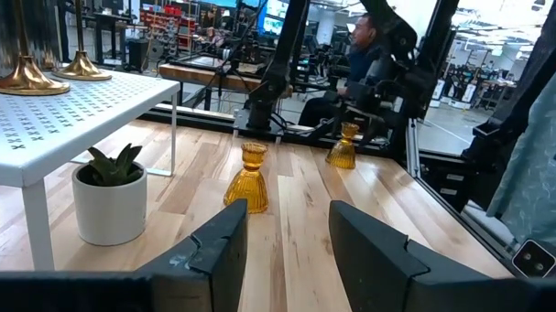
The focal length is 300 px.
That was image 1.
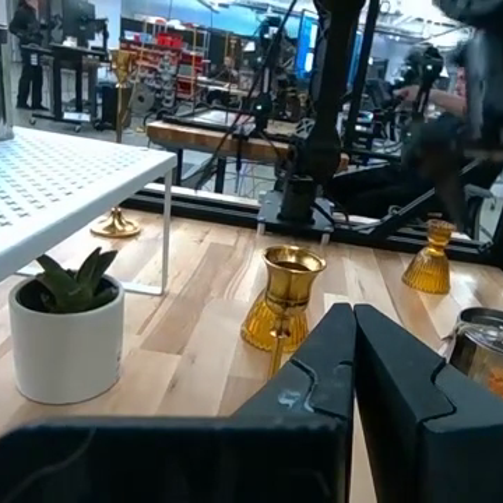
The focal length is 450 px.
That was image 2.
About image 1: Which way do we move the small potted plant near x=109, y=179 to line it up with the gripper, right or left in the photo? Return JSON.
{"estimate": "right"}
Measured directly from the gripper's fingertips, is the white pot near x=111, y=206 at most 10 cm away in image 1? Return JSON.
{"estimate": false}
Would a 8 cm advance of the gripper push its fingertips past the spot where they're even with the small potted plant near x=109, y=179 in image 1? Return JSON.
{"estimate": false}
